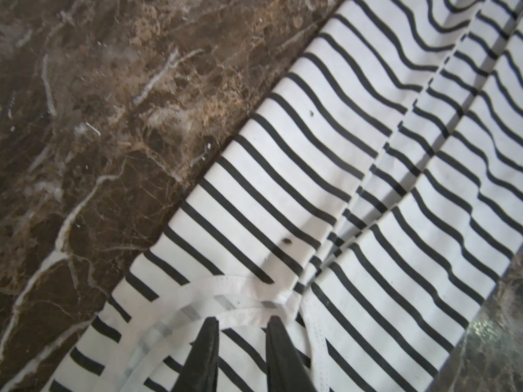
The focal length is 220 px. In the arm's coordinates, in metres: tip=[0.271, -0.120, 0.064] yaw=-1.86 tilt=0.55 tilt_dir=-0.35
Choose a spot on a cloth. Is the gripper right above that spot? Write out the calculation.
Cloth: pixel (355, 222)
Going straight down, the gripper lands at: (239, 288)
Offset right in the image ≈ 0.082 m
Offset up in the image ≈ 0.040 m
Image right, in the arm's axes = (cos(yaw), sin(yaw)) = (cos(-1.86), sin(-1.86)) = (-0.285, -0.958)
Image up, in the arm's axes = (-sin(yaw), cos(yaw)) = (0.958, -0.285)
Move = offset right · image right + offset up · image up = 0.082 · (-0.285, -0.958) + 0.040 · (0.958, -0.285) = (0.015, -0.090) m
Goal = tip + move = (0.271, -0.120) + (0.015, -0.090) = (0.286, -0.210) m
Length of the move = √(0.015² + (-0.090)²) = 0.091 m
Lined up (within 0.02 m)? 0.091 ≥ 0.02, so no
